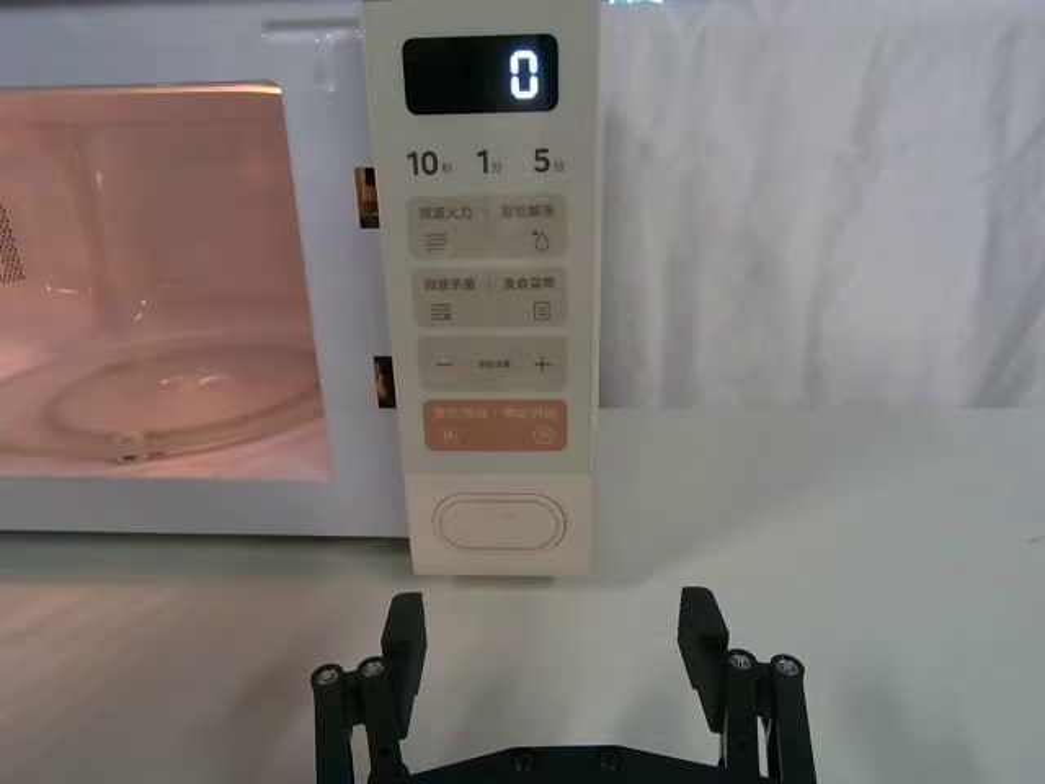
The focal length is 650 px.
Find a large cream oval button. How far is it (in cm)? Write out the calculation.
Pixel: (474, 521)
Endpoints: (433, 521), (564, 521)
Apparent size = 564 - 433 = 131 px
Actual size: about 5.7 cm
Depth = focal length * actual size / apparent size = 650 * 5.7 / 131 = 28.3 cm
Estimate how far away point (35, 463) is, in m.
0.303
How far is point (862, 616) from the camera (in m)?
0.284
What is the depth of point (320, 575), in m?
0.313
